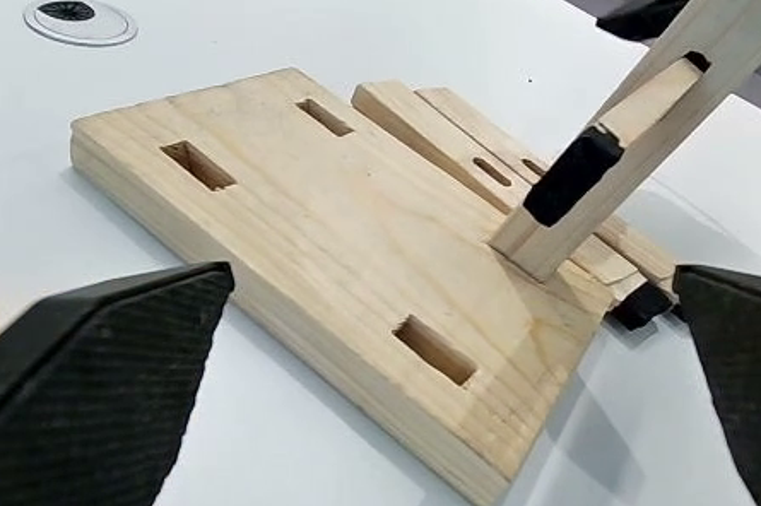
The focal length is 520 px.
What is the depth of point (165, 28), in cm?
35.2
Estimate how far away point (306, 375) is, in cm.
20.6
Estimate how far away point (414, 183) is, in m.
0.281
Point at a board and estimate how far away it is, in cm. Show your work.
Location: (318, 224)
Endpoints: (182, 95), (553, 406)
Size in pixels = sqrt((553 - 182)**2 + (406 - 95)**2) = 484 px
Actual size ~ 23.2 cm
Distance from the camera = focal length * actual size / size in pixels = 520 * 23.2 / 484 = 24.9 cm
